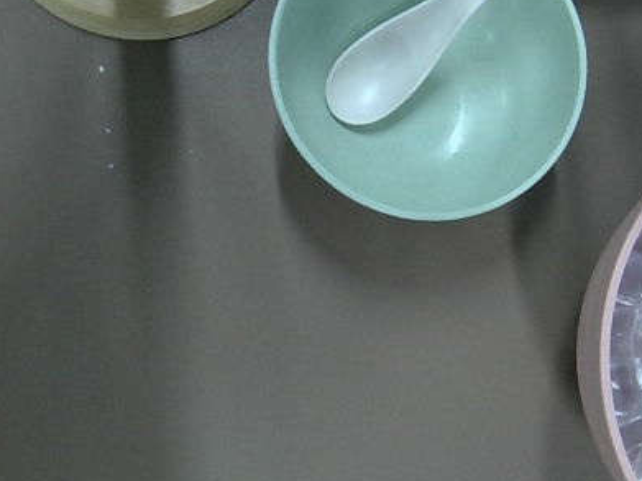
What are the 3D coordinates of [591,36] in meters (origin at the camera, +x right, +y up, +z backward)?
(0.137, 0.103, -0.385)

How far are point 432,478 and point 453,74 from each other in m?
0.194

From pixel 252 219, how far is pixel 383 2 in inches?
4.69

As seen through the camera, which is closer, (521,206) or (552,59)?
(552,59)

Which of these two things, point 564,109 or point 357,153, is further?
point 357,153

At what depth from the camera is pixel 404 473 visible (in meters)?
0.350

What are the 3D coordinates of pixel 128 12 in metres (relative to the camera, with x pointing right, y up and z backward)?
(-0.089, 0.106, -0.361)

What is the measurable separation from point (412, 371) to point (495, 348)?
0.041 metres

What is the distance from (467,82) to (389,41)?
0.145 feet

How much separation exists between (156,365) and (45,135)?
0.120 meters

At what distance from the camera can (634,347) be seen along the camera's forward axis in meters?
0.311

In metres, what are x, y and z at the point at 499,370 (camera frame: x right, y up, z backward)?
(0.086, -0.062, -0.359)

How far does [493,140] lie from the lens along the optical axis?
0.358m

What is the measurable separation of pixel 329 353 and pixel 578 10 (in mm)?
214

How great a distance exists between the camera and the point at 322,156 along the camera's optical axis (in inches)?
13.16

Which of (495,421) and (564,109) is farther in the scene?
(495,421)

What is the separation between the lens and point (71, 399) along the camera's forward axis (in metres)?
0.345

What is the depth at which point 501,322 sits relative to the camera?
14.27 inches

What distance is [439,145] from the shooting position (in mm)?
369

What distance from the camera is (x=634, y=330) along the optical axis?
0.312 m

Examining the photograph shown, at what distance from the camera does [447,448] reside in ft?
1.157
